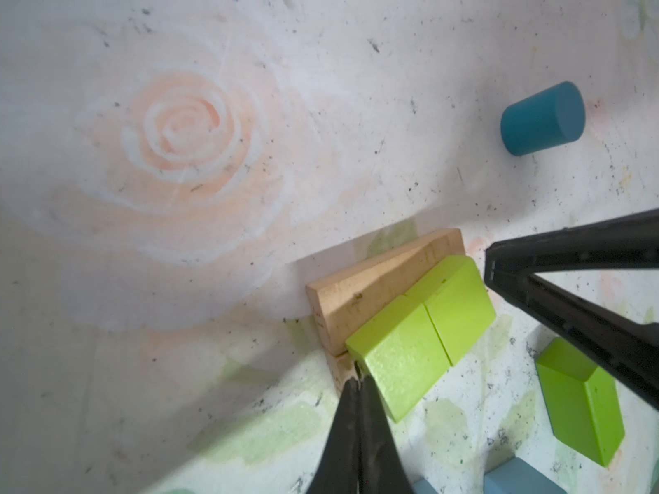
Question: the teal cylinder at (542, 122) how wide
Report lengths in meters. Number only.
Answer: 0.028

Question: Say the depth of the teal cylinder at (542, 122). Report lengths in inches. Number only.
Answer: 5.8

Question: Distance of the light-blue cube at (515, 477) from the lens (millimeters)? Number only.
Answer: 158

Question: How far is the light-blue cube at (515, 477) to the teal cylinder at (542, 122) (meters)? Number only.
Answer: 0.186

